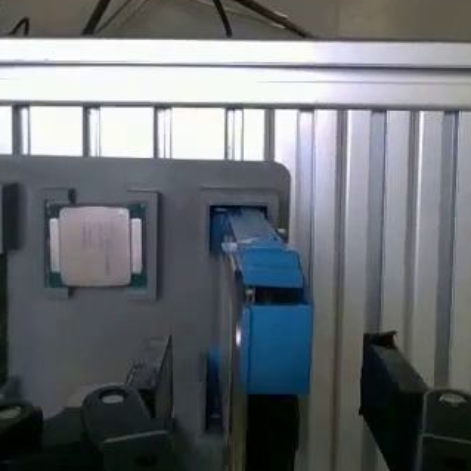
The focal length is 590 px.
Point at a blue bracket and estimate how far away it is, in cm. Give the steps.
Position in the image: (275, 324)
Edge pixels: (242, 305), (308, 290)
Size in the image = √((308 − 242)² + (305 − 290)²) = 68 px
Physical size ≈ 2.1 cm
Depth = focal length × physical size ÷ size in the image = 590 × 2.1 ÷ 68 = 18.2 cm
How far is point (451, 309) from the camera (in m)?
0.33
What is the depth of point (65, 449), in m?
0.10
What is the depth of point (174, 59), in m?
0.32
